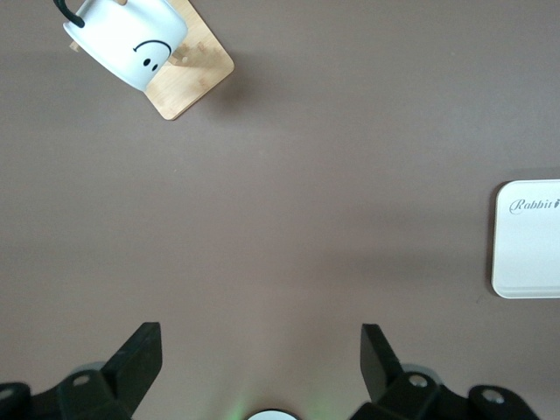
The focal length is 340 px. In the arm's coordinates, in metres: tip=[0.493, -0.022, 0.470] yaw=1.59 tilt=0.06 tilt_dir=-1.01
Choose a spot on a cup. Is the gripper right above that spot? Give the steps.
Cup: pixel (131, 37)
Spot straight below the gripper: (290, 216)
Offset right in the picture: about -0.136 m
Offset up in the picture: about 0.210 m
Picture right, in the arm's axes = (cos(yaw), sin(yaw)) = (cos(1.59), sin(1.59)) = (-0.019, 1.000)
Picture up, in the arm's axes = (-sin(yaw), cos(yaw)) = (-1.000, -0.019)
Move = offset right * picture right + offset up * picture up = -0.136 * (-0.019, 1.000) + 0.210 * (-1.000, -0.019) = (-0.207, -0.140) m
Goal = tip + move = (0.493, -0.022) + (-0.207, -0.140) = (0.286, -0.162) m
Length of the move = sqrt((-0.207)^2 + (-0.140)^2) = 0.250 m
Lined up (within 0.02 m)? 0.250 >= 0.02, so no
